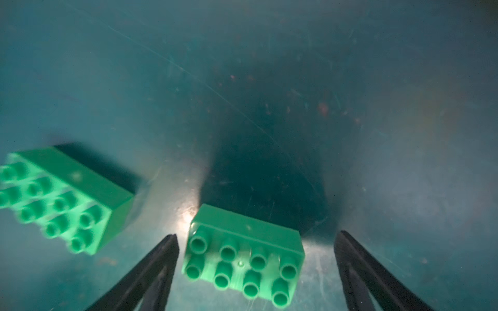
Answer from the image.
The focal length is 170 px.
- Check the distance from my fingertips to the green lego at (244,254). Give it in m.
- 0.004 meters
